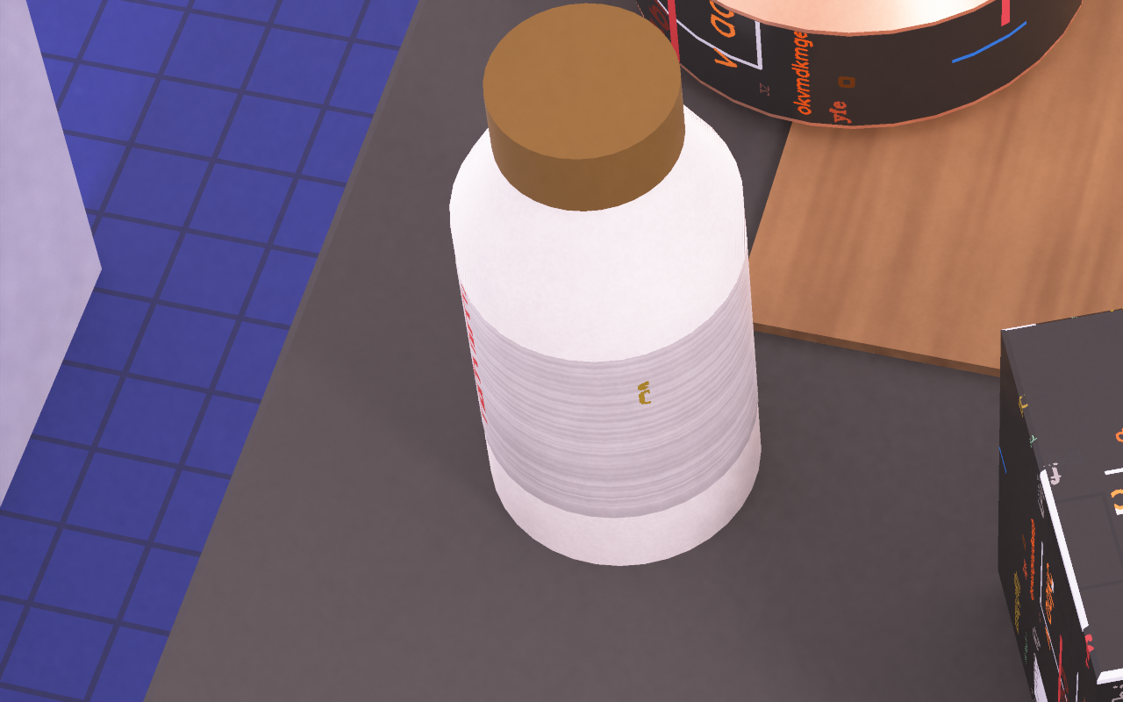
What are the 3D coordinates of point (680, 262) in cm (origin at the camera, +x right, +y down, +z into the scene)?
(1.8, -1.4, 65.7)

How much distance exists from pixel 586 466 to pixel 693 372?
27mm

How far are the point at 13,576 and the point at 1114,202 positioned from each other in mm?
926

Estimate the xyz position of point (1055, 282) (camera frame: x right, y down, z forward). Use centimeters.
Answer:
(8.5, -1.2, 73.8)

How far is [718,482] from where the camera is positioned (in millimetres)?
706

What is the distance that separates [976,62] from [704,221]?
0.350ft

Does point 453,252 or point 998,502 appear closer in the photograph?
point 998,502

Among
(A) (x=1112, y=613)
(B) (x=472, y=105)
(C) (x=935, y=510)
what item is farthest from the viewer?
(B) (x=472, y=105)

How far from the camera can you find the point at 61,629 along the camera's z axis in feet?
5.249

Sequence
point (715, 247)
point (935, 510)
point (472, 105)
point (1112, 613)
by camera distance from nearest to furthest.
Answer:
point (1112, 613) < point (715, 247) < point (935, 510) < point (472, 105)

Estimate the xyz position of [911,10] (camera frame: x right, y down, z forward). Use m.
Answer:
(0.060, -0.058, 0.733)

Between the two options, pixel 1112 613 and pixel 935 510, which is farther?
pixel 935 510

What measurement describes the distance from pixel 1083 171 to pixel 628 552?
0.364 ft

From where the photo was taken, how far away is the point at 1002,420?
66.5 centimetres

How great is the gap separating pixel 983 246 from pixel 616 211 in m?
0.115

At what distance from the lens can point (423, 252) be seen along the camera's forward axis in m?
0.755

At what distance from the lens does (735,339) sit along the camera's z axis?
68.2 cm

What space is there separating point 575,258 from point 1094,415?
0.082m

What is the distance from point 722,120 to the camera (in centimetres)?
76.7

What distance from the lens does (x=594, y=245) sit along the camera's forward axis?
651 millimetres

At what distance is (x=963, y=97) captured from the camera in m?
0.753

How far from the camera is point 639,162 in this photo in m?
0.641
